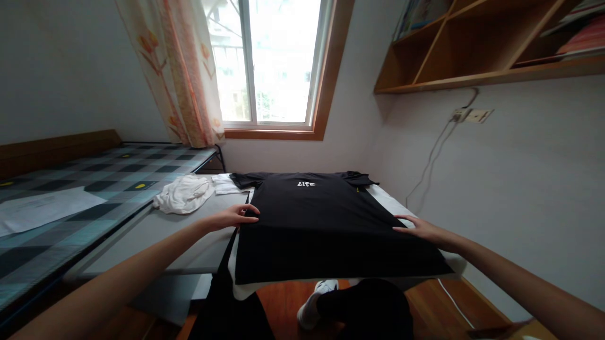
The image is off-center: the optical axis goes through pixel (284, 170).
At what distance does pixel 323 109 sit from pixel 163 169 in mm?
1259

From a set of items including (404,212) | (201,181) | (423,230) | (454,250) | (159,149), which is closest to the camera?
(454,250)

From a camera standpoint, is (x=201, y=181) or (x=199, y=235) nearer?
(x=199, y=235)

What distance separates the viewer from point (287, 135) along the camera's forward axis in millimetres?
1334

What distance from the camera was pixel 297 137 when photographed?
1.339 metres

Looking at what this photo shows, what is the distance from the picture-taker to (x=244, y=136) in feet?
4.323

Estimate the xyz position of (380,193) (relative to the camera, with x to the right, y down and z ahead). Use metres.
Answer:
(0.366, 0.118, 0.570)

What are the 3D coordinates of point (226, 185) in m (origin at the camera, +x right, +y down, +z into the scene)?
(-0.238, 0.083, 0.606)

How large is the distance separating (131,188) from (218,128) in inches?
32.02

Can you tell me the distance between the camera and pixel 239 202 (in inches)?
20.44

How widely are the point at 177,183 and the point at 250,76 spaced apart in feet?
3.725

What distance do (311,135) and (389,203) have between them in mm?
1007

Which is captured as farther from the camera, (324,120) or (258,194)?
(324,120)

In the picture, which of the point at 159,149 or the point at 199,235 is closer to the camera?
the point at 199,235

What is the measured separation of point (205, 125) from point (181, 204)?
3.110 ft

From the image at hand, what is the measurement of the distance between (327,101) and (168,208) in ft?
4.265

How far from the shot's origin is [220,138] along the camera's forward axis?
51.83 inches

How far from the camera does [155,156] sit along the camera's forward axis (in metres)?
1.071

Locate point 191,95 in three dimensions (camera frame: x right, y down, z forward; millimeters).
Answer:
(-628, -664, 1001)

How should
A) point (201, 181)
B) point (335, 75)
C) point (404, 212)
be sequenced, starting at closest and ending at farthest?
point (404, 212) → point (201, 181) → point (335, 75)

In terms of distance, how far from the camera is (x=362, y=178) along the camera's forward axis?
672mm

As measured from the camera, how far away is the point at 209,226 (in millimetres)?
320

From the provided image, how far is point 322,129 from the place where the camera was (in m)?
1.286
